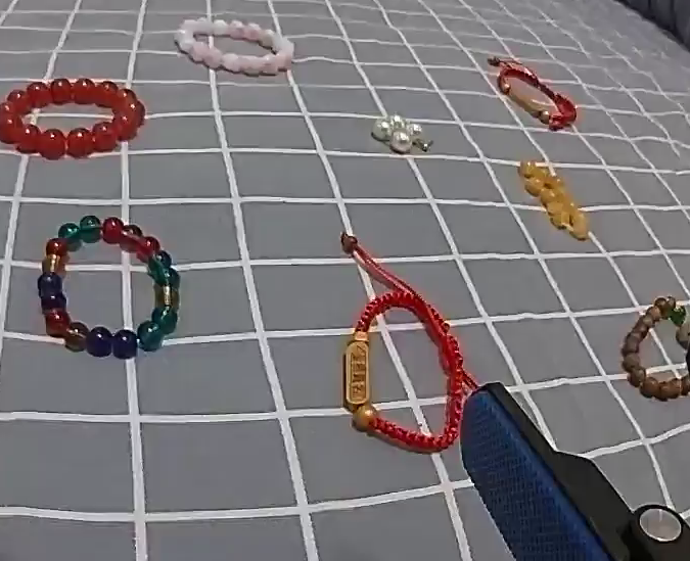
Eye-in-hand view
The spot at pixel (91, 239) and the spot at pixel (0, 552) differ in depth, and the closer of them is the spot at pixel (0, 552).
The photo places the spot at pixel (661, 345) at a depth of 292 mm.
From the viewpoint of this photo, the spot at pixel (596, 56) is 537 mm away.
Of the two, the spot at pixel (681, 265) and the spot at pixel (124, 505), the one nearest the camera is the spot at pixel (124, 505).
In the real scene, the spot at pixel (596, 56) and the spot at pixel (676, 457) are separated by 421 mm, point to point.
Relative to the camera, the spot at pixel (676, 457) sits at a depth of 238 mm.
